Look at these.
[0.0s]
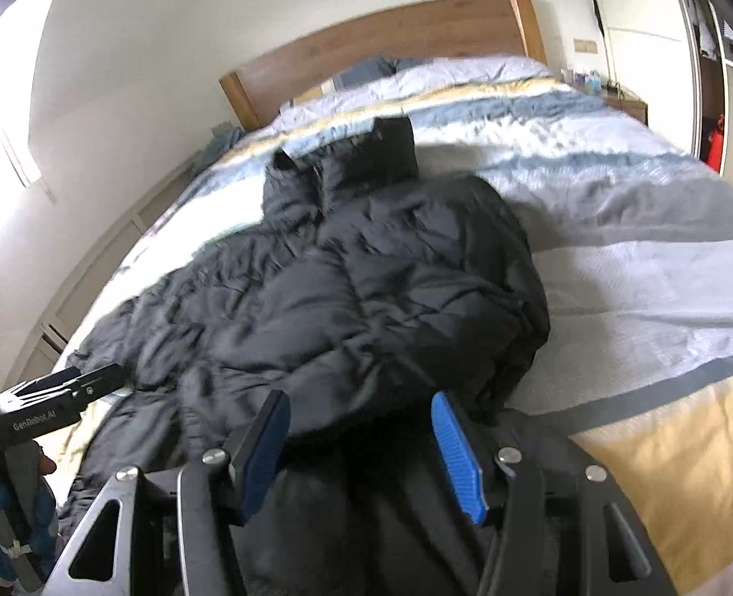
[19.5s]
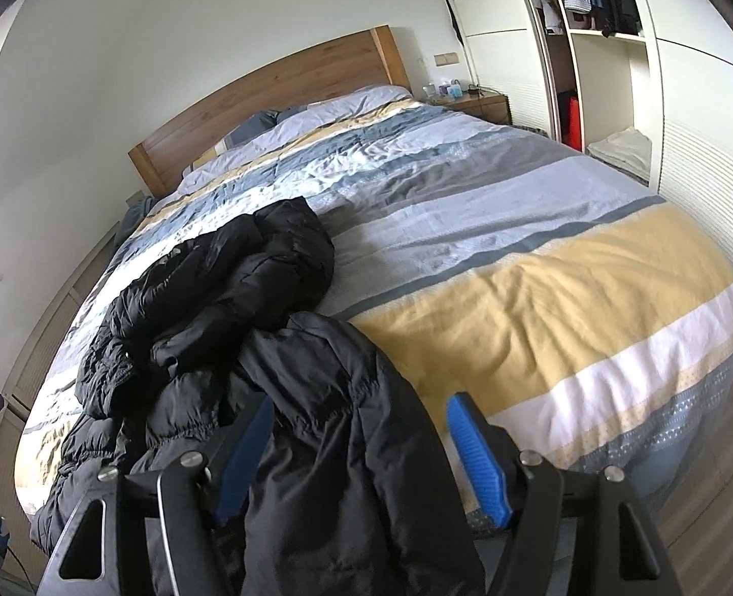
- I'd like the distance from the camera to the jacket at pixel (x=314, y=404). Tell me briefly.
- Estimated at 24.3 centimeters.
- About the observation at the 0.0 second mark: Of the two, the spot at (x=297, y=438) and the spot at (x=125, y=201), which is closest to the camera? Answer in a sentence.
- The spot at (x=297, y=438) is nearer the lens.
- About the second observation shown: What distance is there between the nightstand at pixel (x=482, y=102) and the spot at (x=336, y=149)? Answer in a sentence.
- That's roughly 112.3 centimeters.
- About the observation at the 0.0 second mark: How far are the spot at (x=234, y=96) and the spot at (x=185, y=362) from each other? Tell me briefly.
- Around 190.3 centimeters.
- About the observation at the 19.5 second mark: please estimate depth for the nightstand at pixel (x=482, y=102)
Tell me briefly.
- About 147.0 centimeters from the camera.
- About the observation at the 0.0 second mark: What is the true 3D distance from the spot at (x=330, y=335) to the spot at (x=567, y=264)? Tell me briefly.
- Somewhere around 25.1 centimeters.
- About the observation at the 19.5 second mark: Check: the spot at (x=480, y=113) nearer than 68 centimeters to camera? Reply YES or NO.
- NO
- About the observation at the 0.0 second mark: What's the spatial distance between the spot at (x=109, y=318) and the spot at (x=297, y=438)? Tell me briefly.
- roughly 54.8 centimeters
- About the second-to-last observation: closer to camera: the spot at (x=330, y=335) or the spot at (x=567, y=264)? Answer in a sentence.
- It looks like the spot at (x=330, y=335) is nearer.
